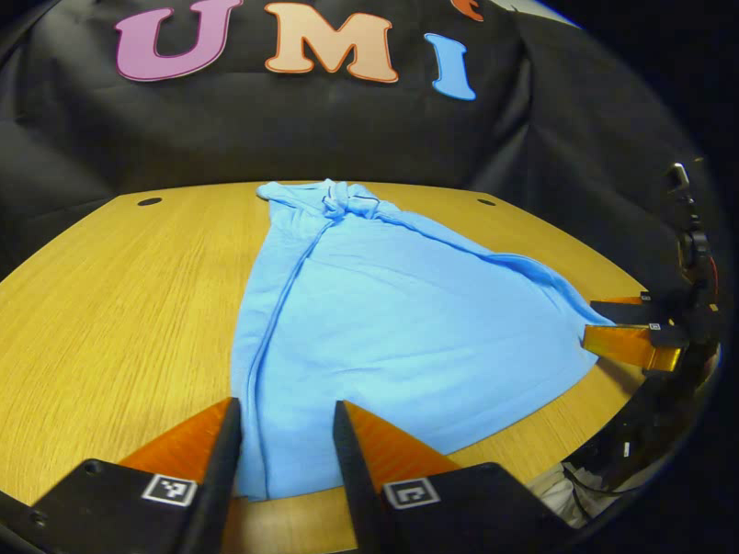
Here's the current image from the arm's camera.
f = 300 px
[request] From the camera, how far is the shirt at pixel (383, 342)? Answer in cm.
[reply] 21.2 centimeters.
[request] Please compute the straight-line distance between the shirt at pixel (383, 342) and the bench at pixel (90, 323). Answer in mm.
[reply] I get 244 millimeters.
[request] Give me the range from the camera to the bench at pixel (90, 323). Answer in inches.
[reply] Depth: 6.2 inches.
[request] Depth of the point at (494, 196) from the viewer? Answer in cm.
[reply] 90.3 centimeters, roughly.
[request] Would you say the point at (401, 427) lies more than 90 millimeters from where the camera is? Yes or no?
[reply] yes
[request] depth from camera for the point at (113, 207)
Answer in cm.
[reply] Depth: 43.3 centimeters.
